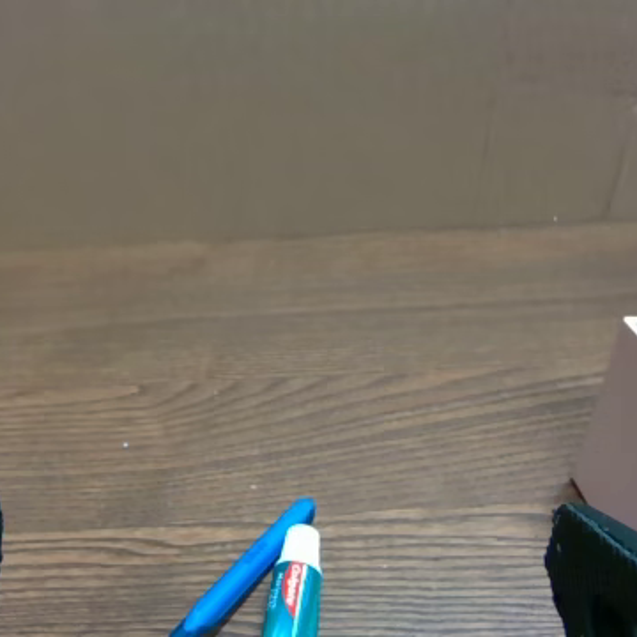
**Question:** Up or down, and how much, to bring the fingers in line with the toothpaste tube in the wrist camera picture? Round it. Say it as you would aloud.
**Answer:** Down: thirteen centimetres

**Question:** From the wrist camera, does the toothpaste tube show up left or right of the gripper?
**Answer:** Right

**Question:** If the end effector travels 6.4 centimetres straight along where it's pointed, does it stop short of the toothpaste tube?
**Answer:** Yes

